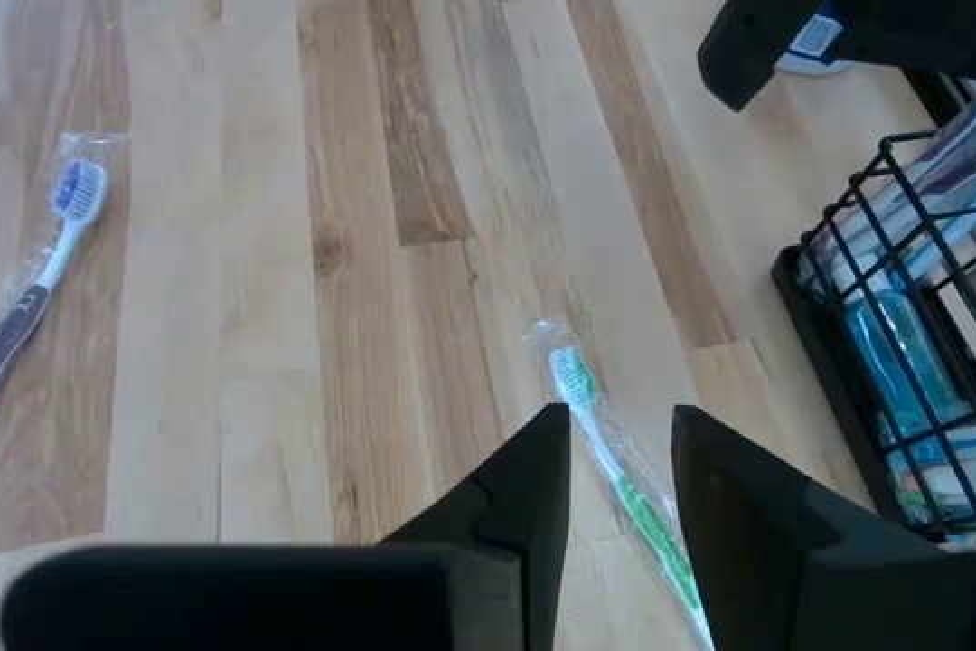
[INFO] the green toothbrush at (611, 471) distance (gripper tips): 167 mm.
